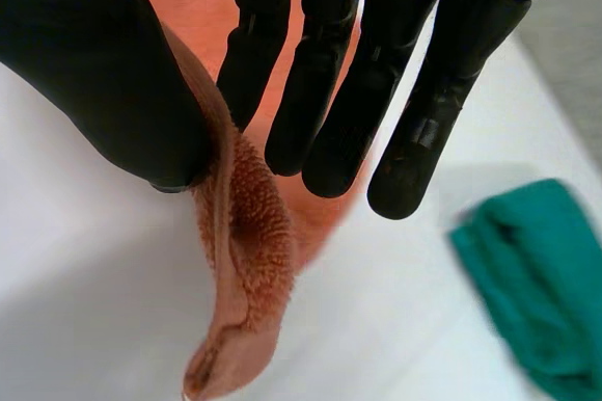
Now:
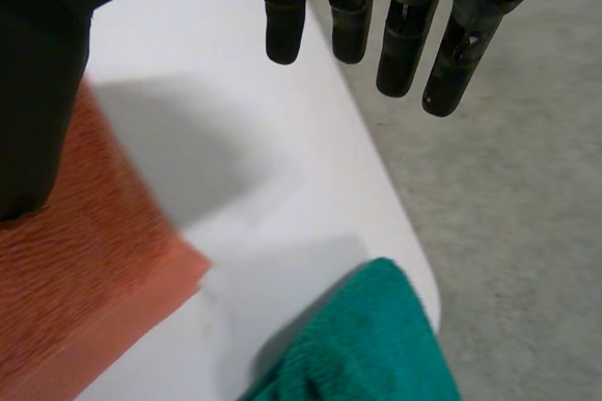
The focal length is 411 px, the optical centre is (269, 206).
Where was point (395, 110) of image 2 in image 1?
[573, 69]
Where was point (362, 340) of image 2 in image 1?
[521, 203]
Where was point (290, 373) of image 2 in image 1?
[476, 213]
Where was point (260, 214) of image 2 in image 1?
[455, 145]
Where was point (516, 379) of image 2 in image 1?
out of view
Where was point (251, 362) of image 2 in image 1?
[454, 218]
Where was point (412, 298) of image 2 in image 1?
[571, 200]
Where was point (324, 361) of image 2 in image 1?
[495, 205]
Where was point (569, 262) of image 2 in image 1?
out of view
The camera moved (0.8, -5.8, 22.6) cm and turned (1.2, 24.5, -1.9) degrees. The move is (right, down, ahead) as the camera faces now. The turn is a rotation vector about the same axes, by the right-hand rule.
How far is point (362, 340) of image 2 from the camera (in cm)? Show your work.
Same point in image 1: (521, 203)
Lens distortion: small
Without the rotation = (521, 203) rotated by (-1.2, -24.5, 1.9) degrees = (319, 216)
Parallax in y = 216 − 340 = -124 px
Pixels from centre = 216 − 206 = 10 px
Depth = (focal length × move down − pixels from centre × move ahead) ÷ parallax = (411 × (-5.8) − 10 × 22.6) ÷ (-124) = (-2383.8 − 226) ÷ (-124) = -2609.8 ÷ (-124) = 21.0 cm
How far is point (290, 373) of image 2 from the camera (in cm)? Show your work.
Same point in image 1: (476, 213)
Lens distortion: small
Without the rotation = (476, 213) rotated by (-1.2, -24.5, 1.9) degrees = (285, 224)
Parallax in y = 224 − 373 = -149 px
Pixels from centre = 224 − 206 = 18 px
Depth = (focal length × move down − pixels from centre × move ahead) ÷ parallax = (411 × (-5.8) − 18 × 22.6) ÷ (-149) = (-2383.8 − 406.8) ÷ (-149) = -2790.6 ÷ (-149) = 18.7 cm
